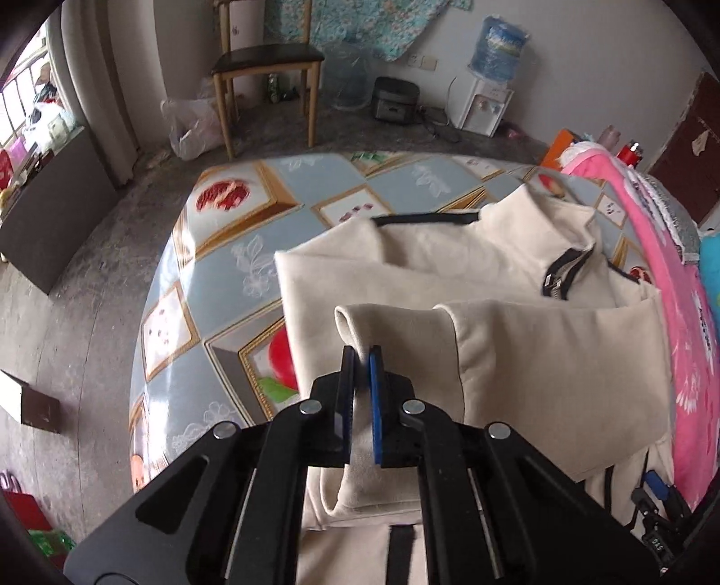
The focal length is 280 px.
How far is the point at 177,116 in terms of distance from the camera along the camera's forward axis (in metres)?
0.812

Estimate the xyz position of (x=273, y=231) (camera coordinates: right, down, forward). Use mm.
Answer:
(-80, -50, 236)

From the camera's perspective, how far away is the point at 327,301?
19.2 centimetres

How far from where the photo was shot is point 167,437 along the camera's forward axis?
0.140 meters

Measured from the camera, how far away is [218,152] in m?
0.982

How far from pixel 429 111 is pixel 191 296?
1.685 m

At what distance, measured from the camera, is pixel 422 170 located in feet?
1.005

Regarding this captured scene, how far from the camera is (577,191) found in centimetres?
36.1

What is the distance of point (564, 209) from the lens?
26.6cm

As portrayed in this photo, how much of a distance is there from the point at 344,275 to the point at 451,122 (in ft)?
5.271

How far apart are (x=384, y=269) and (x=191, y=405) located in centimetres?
17.7

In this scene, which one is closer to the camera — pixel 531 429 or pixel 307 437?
pixel 307 437

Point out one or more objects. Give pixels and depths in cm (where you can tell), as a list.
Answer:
- water dispenser (491, 86)
- patterned table (225, 270): 21.0 cm
- cream zip-up jacket (428, 266): 23.6 cm
- wooden chair (268, 56)

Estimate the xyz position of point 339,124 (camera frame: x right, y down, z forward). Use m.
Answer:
(-0.109, -0.797, 1.191)

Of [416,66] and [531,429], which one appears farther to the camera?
[416,66]

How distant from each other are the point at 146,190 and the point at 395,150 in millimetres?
1102

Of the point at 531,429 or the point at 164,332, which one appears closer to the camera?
the point at 531,429

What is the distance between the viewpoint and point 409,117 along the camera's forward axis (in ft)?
3.946
